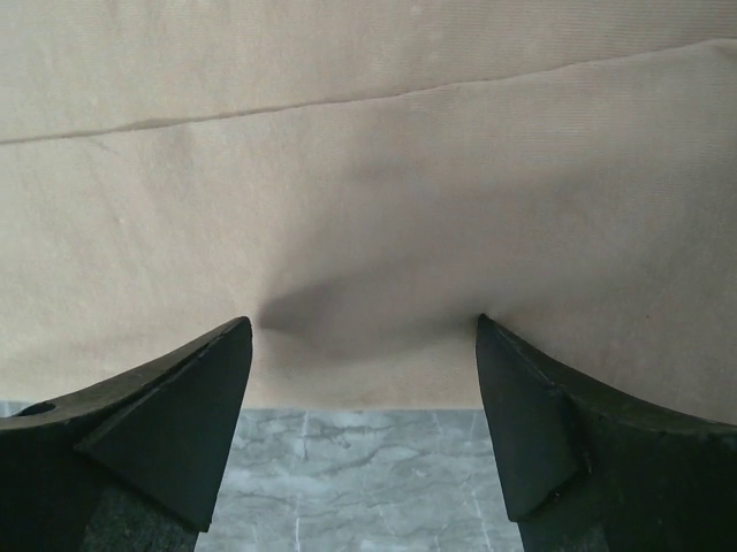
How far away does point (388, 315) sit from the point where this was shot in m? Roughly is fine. 0.15 m
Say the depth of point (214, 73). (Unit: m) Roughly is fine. 0.13 m
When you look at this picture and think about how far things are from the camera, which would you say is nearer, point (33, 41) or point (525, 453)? Point (525, 453)
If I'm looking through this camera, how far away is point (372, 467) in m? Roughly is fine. 0.19 m
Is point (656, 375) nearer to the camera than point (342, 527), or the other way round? Point (656, 375)
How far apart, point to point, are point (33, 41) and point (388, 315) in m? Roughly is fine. 0.14 m
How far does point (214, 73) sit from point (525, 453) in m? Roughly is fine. 0.13 m
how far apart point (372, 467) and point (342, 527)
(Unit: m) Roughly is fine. 0.04 m
